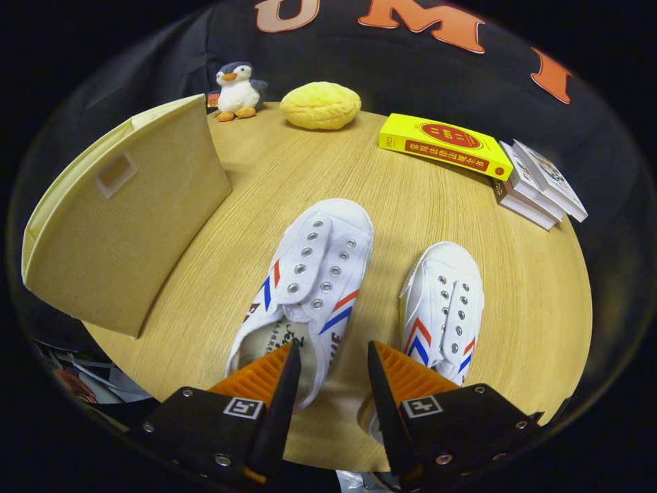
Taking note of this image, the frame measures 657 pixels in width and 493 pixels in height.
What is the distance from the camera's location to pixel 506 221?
0.288 meters

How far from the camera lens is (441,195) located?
31.1 cm

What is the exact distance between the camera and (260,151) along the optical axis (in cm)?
38.0

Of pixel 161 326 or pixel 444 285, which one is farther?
pixel 161 326

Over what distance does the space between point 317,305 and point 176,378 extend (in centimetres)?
19.5

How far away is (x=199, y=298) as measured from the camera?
0.706ft

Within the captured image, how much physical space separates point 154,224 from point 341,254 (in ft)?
0.627

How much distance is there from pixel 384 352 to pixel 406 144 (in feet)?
1.241

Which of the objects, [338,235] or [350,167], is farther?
[350,167]

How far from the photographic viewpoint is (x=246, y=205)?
0.297 metres

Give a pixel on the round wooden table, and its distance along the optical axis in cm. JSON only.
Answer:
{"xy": [270, 178], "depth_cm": 33.0}

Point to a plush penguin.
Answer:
(237, 89)

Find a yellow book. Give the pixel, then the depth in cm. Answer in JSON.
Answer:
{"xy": [443, 145], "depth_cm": 31.7}

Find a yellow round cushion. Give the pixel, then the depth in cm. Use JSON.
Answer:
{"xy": [320, 105], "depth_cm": 34.5}

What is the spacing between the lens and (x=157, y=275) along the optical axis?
19.9 cm

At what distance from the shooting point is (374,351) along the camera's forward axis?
12.9cm

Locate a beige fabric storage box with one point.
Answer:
(120, 220)

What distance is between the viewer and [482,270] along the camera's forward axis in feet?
0.783

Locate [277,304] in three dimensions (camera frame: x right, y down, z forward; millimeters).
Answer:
(-36, 47, 151)

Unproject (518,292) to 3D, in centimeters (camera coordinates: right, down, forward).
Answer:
(25.8, 6.9, 21.8)

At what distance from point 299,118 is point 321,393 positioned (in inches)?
19.54

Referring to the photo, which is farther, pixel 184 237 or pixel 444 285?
pixel 184 237
